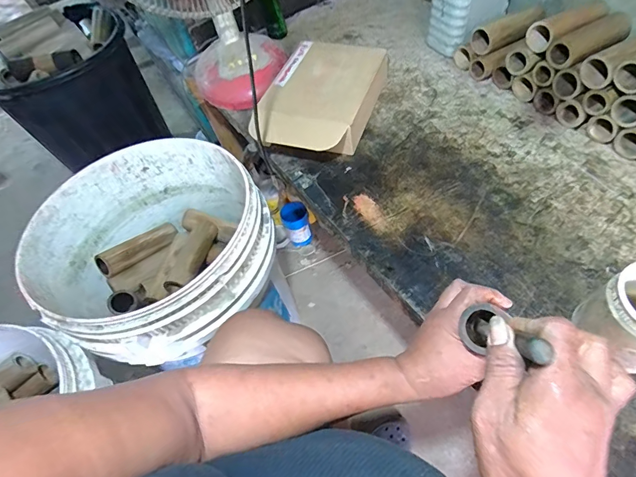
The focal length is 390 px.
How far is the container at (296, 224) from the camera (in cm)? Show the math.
Edge pixels: (291, 201), (300, 246)
True size ~ 15.3 cm
Size in the image = sqrt((300 - 291)**2 + (246 - 201)**2) = 46 px
Distance from the camera = focal length * true size / size in the image = 390 * 15.3 / 46 = 129.7 cm
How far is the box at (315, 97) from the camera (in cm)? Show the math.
Edge pixels: (259, 97), (378, 97)
True size ~ 24.8 cm
Size in the image = 378 - 259 = 119 px
Distance from the camera = focal length * true size / size in the image = 390 * 24.8 / 119 = 81.3 cm
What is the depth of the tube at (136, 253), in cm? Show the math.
Edge pixels: (98, 268), (177, 229)
True size ~ 20.3 cm
Size in the image = sqrt((177 - 98)**2 + (268 - 229)**2) = 88 px
Distance from the camera = focal length * true size / size in the image = 390 * 20.3 / 88 = 90.0 cm
